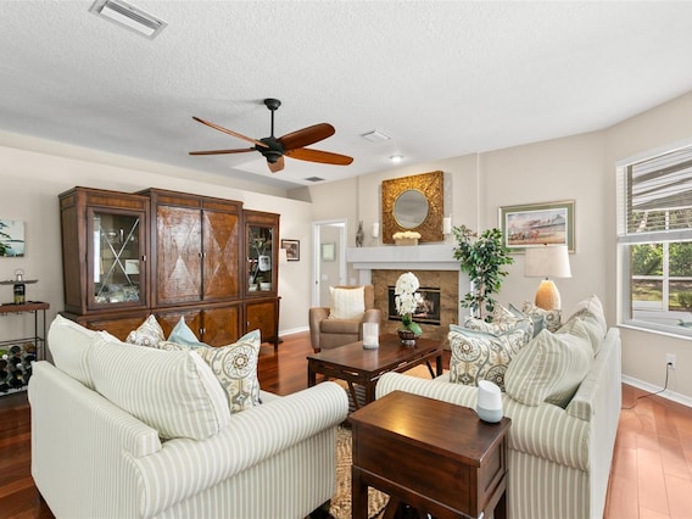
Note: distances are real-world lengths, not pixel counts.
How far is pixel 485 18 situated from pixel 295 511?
9.00 ft

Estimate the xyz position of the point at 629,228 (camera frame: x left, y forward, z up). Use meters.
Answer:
(-2.88, 3.69, 0.32)

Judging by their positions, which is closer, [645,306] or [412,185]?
[645,306]

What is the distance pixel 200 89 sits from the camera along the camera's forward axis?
118 inches

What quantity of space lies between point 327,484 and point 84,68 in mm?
3145

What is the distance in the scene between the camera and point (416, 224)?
5.36 metres

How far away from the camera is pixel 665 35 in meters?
2.29

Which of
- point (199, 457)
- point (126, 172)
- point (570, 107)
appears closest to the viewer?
point (199, 457)

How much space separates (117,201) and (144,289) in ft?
3.16

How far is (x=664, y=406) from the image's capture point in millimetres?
3086

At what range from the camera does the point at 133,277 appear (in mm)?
4057

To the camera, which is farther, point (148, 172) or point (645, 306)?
point (148, 172)

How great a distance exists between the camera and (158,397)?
130cm

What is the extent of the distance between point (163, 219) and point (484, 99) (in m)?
3.56

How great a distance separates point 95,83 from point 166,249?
6.07 feet

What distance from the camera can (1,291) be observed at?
144 inches

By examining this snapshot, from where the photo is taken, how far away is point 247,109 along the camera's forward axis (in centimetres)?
338

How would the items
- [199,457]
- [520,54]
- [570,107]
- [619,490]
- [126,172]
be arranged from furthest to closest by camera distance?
[126,172], [570,107], [520,54], [619,490], [199,457]

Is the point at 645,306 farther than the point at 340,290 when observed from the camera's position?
No

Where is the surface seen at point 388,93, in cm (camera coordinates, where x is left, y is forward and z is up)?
(-35, 307, 139)

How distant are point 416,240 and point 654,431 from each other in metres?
3.28

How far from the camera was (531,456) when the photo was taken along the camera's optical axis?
57.4 inches

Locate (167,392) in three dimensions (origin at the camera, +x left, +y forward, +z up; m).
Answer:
(0.61, 1.28, -0.46)
